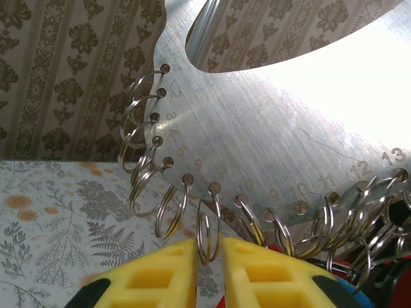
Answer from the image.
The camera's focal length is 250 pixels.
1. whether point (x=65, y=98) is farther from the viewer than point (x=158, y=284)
Yep.
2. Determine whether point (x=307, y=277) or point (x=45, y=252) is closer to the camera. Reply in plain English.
That would be point (x=307, y=277).
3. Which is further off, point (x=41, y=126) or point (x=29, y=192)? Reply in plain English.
Point (x=41, y=126).
